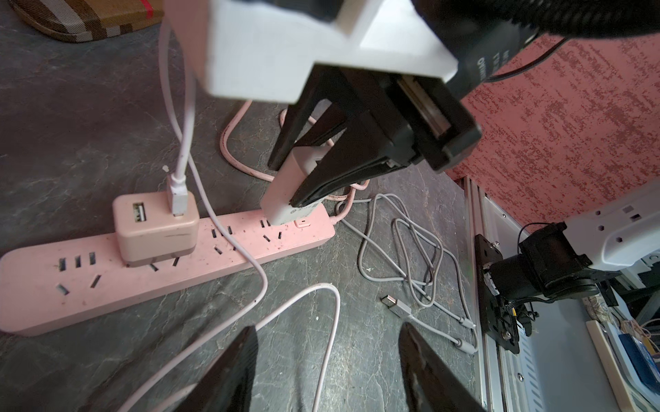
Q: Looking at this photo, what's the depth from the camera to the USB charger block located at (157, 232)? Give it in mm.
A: 132 mm
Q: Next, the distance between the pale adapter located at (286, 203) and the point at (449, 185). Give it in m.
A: 0.505 m
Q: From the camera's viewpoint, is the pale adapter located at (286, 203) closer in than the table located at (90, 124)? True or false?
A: True
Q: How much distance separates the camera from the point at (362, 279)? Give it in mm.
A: 282 mm
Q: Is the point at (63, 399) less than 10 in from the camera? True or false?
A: True
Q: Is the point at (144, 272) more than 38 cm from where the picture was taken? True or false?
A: False
